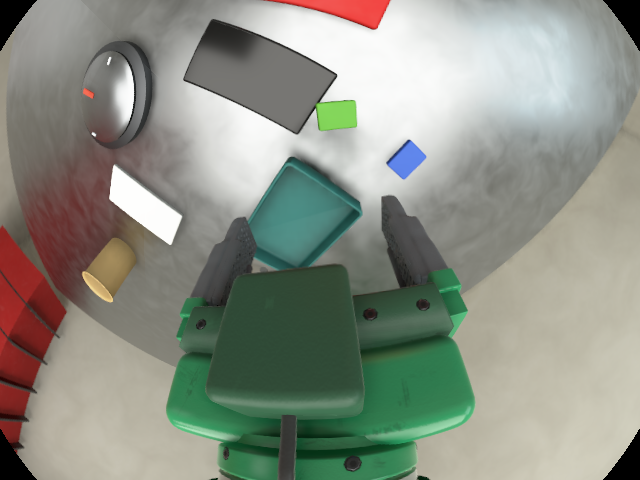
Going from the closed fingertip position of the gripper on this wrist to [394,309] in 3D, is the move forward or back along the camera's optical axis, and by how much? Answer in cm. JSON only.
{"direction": "back", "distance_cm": 9.1}

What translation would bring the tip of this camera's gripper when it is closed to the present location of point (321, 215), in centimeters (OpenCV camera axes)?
(0.5, -1.7, 11.2)

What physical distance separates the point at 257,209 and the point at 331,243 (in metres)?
0.10

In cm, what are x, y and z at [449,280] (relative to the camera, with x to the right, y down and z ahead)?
(5.3, 1.6, 8.0)

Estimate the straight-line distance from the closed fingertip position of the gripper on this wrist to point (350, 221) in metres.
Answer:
0.10

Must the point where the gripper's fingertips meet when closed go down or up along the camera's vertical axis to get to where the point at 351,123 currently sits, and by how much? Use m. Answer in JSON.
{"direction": "up", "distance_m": 0.099}

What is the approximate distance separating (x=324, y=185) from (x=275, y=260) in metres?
0.14

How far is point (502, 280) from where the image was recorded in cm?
128.2

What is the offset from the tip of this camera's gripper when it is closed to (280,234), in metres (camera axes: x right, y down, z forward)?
(-0.048, 0.005, 0.133)

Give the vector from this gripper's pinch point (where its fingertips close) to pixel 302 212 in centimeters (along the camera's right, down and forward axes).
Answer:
(-1.7, -2.0, 11.0)

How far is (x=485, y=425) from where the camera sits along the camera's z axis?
794 millimetres

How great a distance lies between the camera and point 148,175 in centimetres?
23.6

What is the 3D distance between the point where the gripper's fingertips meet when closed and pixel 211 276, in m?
0.08

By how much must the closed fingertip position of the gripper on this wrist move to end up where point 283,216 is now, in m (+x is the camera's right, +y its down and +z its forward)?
(-0.041, -0.016, 0.115)

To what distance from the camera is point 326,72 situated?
16.4cm

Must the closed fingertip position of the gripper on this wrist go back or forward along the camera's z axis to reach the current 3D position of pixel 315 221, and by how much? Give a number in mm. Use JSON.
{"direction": "forward", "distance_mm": 118}

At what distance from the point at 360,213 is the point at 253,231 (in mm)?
142

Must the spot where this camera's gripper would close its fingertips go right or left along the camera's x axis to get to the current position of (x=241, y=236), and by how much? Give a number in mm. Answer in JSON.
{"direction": "left", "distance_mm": 48}

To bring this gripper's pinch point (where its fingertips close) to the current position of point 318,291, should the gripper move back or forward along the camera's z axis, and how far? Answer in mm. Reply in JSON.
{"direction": "back", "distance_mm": 108}

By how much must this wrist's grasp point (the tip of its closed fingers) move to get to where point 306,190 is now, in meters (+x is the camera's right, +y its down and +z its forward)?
(-0.012, -0.043, 0.091)
